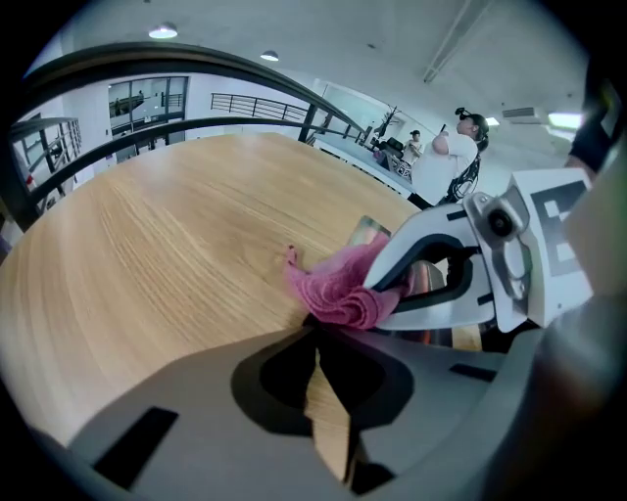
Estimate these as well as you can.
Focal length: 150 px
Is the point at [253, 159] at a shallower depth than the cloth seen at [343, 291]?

nope

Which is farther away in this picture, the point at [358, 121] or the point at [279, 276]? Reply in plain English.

Seen from the camera, of the point at [358, 121] and the point at [279, 276] the further one is the point at [358, 121].

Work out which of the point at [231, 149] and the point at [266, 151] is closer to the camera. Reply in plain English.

Comparing how far the point at [231, 149] and the point at [266, 151] are from the camera, the nearer is the point at [231, 149].

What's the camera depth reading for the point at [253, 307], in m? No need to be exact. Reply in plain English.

The point at [253, 307] lies at roughly 0.10m from the camera.

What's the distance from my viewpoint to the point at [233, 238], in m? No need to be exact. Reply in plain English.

Seen from the camera, the point at [233, 238] lies at a depth of 0.14m.

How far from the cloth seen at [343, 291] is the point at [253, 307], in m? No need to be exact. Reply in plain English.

A straight line from the point at [253, 307] to the cloth seen at [343, 291] would be 0.07m long.

